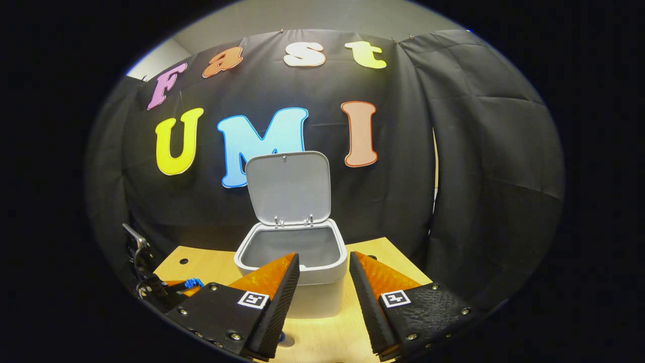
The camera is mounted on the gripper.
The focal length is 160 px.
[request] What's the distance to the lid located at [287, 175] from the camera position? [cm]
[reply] 33.4 centimeters.
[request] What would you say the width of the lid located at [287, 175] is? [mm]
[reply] 183 millimeters.
